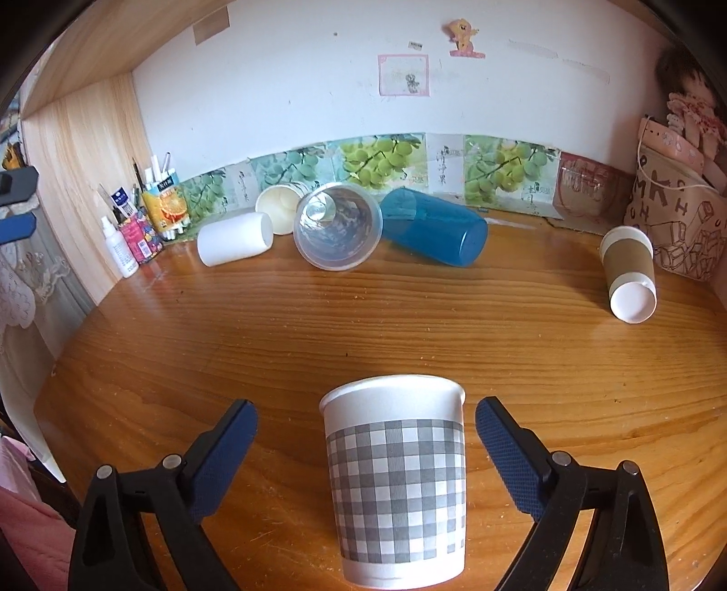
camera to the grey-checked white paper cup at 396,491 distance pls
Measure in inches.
3.4 in
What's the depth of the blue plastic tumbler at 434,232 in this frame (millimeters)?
249 mm
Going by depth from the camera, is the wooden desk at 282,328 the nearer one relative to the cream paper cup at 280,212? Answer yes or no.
yes
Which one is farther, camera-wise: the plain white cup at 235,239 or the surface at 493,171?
the surface at 493,171
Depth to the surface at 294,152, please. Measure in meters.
0.397 m
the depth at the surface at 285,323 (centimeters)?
24.6 cm
